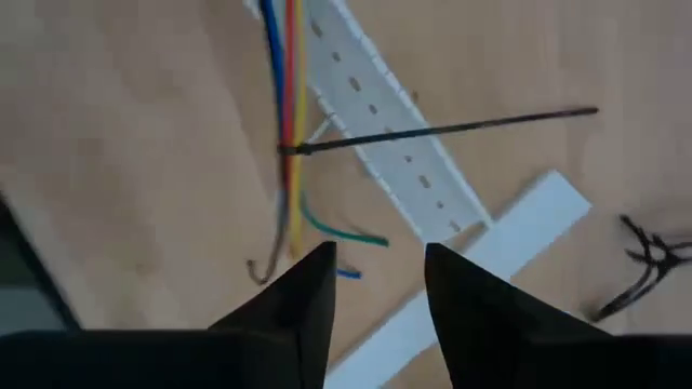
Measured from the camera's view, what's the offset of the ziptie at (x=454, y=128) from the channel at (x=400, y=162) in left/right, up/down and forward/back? Right: 0.043 metres, up: 0.028 metres and back: 0.011 metres.
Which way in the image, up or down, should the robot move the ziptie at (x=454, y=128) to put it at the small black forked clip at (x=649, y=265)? Down.
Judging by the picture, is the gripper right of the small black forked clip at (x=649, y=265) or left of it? Left.
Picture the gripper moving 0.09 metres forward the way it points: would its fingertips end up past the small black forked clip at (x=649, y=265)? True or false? False.
